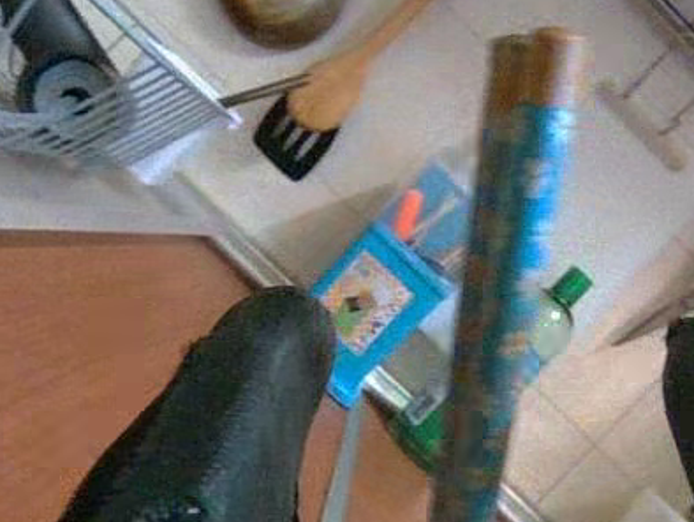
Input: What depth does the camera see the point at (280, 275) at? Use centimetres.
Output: 79.5
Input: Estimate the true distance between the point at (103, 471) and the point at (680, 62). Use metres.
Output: 0.812
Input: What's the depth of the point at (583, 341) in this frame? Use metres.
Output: 0.793
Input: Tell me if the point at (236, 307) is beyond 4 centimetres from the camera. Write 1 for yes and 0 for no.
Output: 1
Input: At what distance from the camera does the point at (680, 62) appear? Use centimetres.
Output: 74.2
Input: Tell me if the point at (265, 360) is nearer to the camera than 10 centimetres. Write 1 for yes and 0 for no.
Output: 1
